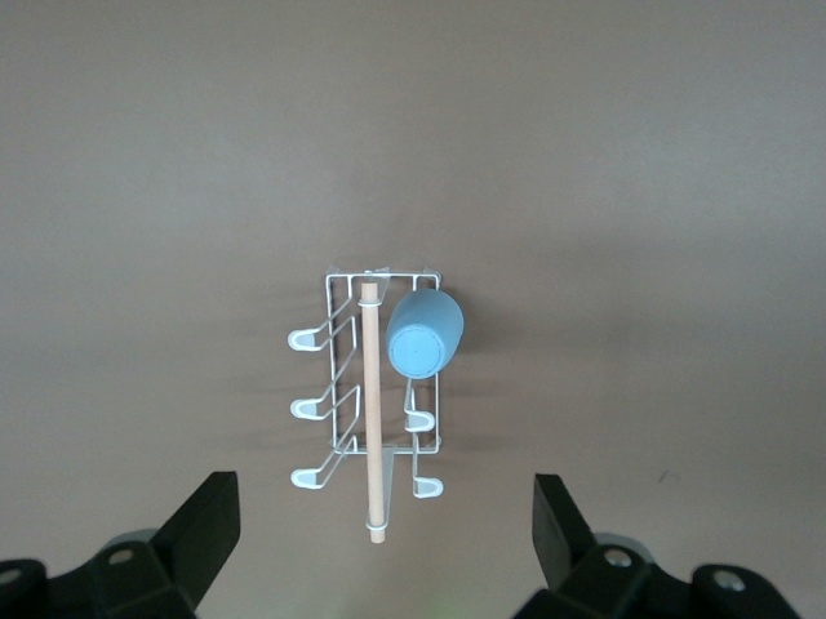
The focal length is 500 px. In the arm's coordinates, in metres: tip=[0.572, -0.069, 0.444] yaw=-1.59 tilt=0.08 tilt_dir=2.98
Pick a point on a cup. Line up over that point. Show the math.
Cup: pixel (422, 332)
Spot straight below the gripper: (409, 331)
Offset right in the image: about 0.012 m
Offset up in the image: about -0.001 m
Image right, in the arm's axes = (cos(yaw), sin(yaw)) = (cos(-1.59), sin(-1.59)) = (-0.019, -1.000)
Image up, in the arm's axes = (-sin(yaw), cos(yaw)) = (1.000, -0.019)
Move = offset right * image right + offset up * image up = 0.012 * (-0.019, -1.000) + (-0.001) * (1.000, -0.019) = (-0.001, -0.012) m
Goal = tip + move = (0.572, -0.069) + (-0.001, -0.012) = (0.571, -0.081) m
Length of the move = sqrt((-0.001)^2 + (-0.012)^2) = 0.012 m
Lined up before moving (within 0.02 m)? 0.012 < 0.02, so yes
